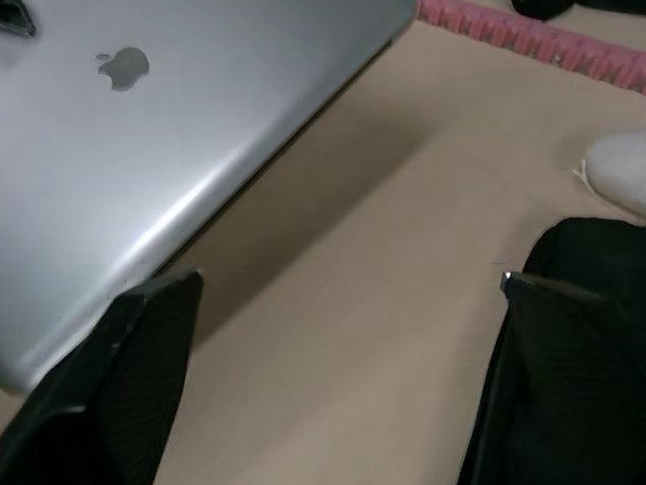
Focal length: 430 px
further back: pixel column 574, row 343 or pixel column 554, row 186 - Pixel column 554, row 186
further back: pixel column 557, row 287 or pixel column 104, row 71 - Pixel column 104, row 71
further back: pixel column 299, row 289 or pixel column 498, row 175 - Pixel column 498, row 175
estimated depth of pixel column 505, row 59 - 42.7 centimetres
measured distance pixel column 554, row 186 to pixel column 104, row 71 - 30.6 centimetres
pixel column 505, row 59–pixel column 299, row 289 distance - 33.2 centimetres
